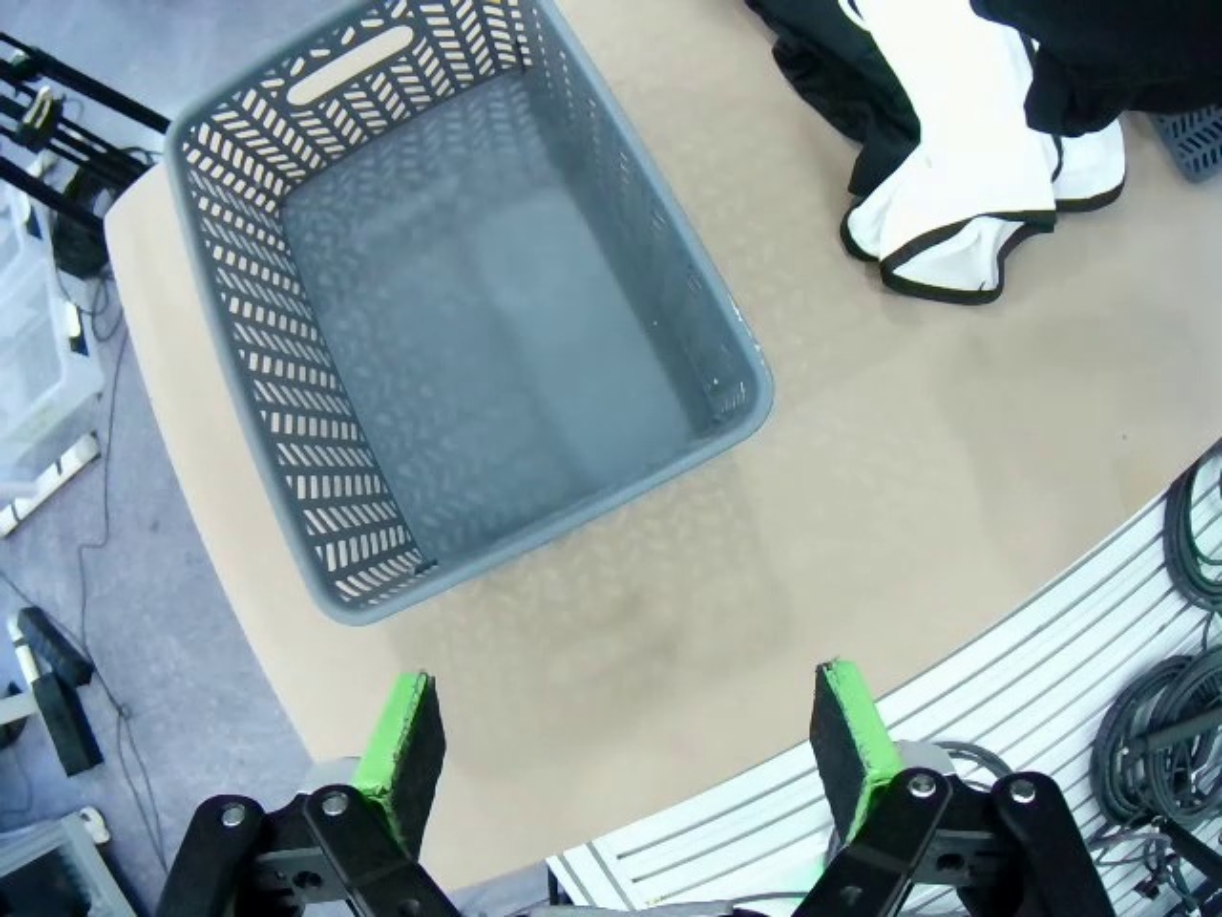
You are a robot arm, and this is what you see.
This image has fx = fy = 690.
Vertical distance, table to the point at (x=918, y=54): 2.7 in
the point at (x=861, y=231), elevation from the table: 0.6 in
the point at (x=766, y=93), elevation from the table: 0.0 in
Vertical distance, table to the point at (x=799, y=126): 0.0 in
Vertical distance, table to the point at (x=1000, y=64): 2.4 in
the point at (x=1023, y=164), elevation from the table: 2.0 in
